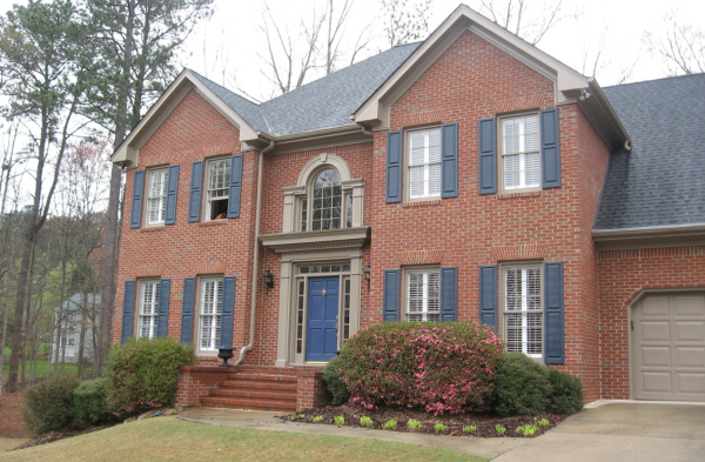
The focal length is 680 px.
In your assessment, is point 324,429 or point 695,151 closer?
point 324,429

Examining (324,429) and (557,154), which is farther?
(557,154)

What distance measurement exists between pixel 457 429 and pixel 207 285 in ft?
27.0

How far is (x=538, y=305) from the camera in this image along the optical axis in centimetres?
1235

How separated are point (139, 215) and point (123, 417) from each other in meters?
5.64

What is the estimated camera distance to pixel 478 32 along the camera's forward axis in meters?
13.8

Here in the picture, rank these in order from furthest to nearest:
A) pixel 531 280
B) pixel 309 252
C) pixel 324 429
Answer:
pixel 309 252 → pixel 531 280 → pixel 324 429

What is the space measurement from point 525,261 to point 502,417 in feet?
10.4

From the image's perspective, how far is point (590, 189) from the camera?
1333 cm

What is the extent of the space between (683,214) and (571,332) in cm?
328

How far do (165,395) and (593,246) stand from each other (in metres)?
8.90

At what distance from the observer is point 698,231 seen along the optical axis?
40.3 ft

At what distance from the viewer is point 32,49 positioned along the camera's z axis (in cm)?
2523

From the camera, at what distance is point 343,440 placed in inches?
368

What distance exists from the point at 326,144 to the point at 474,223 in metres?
4.48

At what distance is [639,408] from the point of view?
11.6 meters

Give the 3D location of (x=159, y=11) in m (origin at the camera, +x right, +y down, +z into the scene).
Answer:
(-7.24, -8.23, 25.38)

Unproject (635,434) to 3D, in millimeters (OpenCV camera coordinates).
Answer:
(3896, 2802, 9344)

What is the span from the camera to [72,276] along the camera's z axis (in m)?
33.2

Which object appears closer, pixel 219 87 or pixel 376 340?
pixel 376 340

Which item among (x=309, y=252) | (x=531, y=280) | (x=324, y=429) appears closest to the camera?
(x=324, y=429)

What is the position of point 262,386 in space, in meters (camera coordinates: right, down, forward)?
(-1.80, 3.11, 13.60)

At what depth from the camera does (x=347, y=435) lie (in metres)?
9.76
